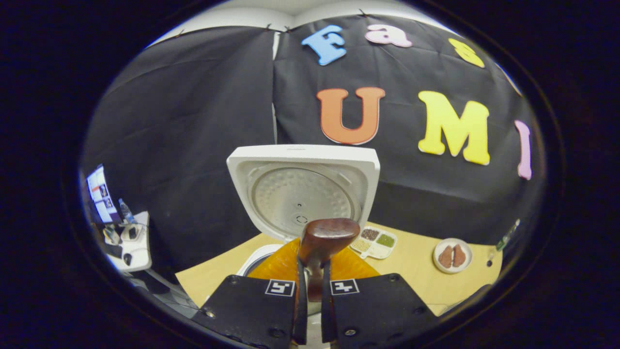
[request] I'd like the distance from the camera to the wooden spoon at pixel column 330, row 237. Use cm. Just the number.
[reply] 6.7
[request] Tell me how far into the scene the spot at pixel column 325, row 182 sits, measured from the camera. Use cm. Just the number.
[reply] 21.2
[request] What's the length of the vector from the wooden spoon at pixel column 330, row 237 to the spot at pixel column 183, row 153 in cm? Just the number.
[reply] 98.9
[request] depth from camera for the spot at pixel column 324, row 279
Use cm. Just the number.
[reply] 7.1
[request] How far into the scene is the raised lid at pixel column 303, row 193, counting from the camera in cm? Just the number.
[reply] 23.5
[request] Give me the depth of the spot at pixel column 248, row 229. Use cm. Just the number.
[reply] 84.7
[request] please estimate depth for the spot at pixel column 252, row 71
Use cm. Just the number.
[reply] 52.1
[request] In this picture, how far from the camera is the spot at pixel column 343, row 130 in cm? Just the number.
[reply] 65.9
